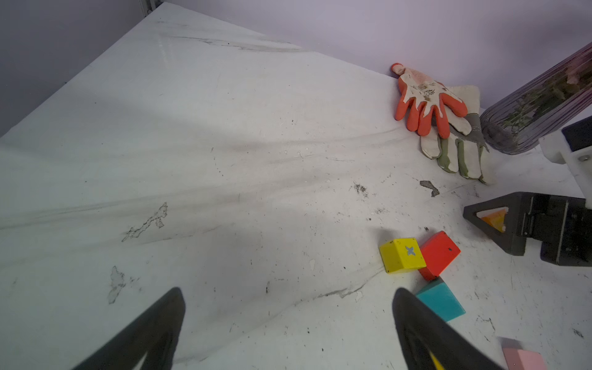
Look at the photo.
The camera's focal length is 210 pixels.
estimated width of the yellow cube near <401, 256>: 39 millimetres
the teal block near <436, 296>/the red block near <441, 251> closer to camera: The teal block
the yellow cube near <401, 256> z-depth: 216 millimetres
